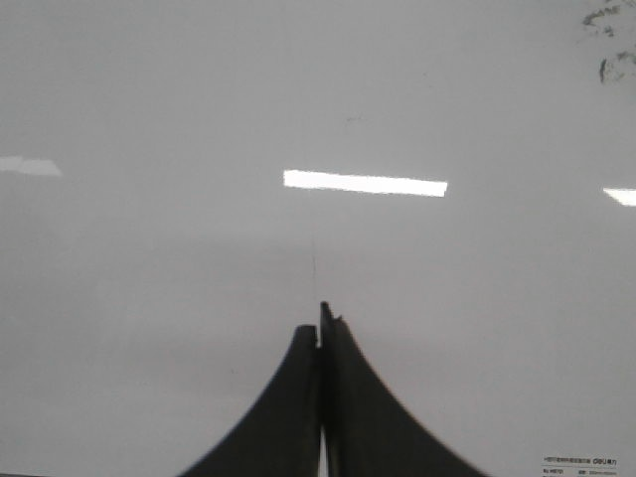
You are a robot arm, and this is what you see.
What's the camera depth reading for the small printed label at pixel (578, 463)?
(A) 60.5 centimeters
(B) 32.4 centimeters
(B) 32.4 centimeters
What's the camera depth reading for the bare board at pixel (150, 119)?
(A) 50.4 centimeters
(B) 80.2 centimeters
(C) 31.6 centimeters
(C) 31.6 centimeters
What's the camera depth reading for the spot at (30, 254)?
(A) 21.0 centimeters
(B) 13.8 centimeters
(C) 32.0 centimeters
(C) 32.0 centimeters
What's the camera depth reading for the spot at (42, 57)?
(A) 265.3 centimeters
(B) 130.4 centimeters
(C) 64.1 centimeters
(D) 31.5 centimeters
(D) 31.5 centimeters
What's the camera depth reading for the spot at (52, 299)?
(A) 32.1 centimeters
(B) 15.2 centimeters
(C) 67.7 centimeters
(D) 7.2 centimeters
(A) 32.1 centimeters
What's the camera depth reading for the spot at (581, 322)?
(A) 32.0 centimeters
(B) 14.8 centimeters
(A) 32.0 centimeters
